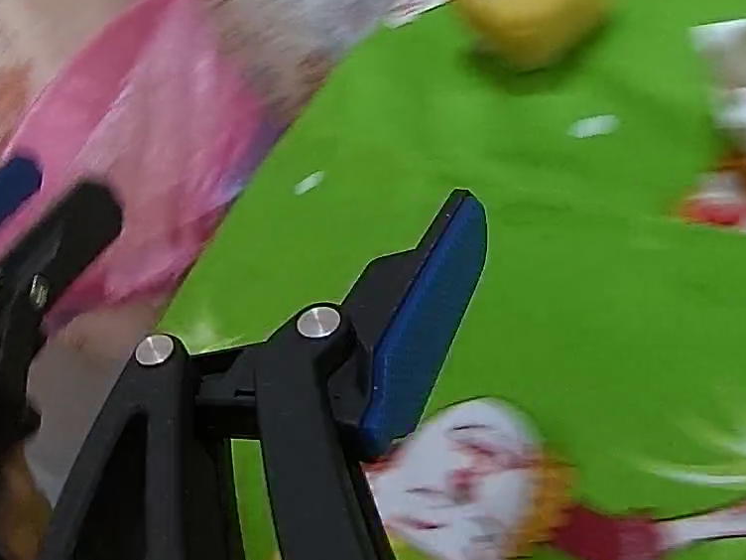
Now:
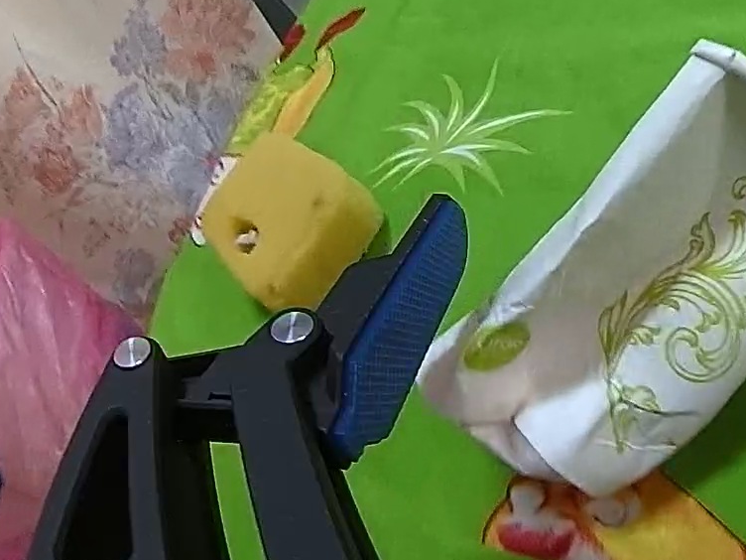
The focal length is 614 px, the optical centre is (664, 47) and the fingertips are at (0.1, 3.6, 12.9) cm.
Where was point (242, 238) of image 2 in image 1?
out of view
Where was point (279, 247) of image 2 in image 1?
out of view
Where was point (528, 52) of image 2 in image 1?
out of view
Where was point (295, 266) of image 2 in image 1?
[545, 12]
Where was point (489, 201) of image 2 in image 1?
out of view
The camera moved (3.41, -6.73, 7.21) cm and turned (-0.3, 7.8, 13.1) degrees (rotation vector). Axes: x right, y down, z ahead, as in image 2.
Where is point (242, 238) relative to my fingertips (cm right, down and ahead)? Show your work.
Same point in image 1: out of view, so can't triangulate
Estimated depth ≈ 16.3 cm
Right of the camera ≈ -14.2 cm
Down from the camera ≈ 6.4 cm
From the fingertips = (right, down, depth) − fingertips = (-14.2, 6.4, 16.3) − (0.1, 3.6, 12.9) = (-14.3, 2.8, 3.4) cm
Between the fingers? no
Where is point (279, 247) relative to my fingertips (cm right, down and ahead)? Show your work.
Same point in image 1: out of view, so can't triangulate
Estimated depth ≈ 15.3 cm
Right of the camera ≈ -11.8 cm
Down from the camera ≈ 6.1 cm
From the fingertips = (right, down, depth) − fingertips = (-11.8, 6.1, 15.3) − (0.1, 3.6, 12.9) = (-11.9, 2.5, 2.4) cm
Between the fingers? no
